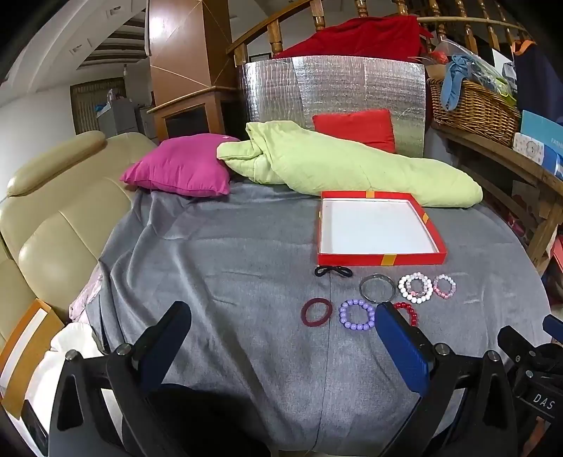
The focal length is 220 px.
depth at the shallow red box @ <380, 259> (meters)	0.368
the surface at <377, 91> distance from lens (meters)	0.843
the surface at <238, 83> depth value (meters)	0.965
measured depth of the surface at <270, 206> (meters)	0.629
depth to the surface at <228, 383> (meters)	0.245
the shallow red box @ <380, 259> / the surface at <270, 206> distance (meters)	0.365
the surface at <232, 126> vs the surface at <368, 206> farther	surface at <232, 126>
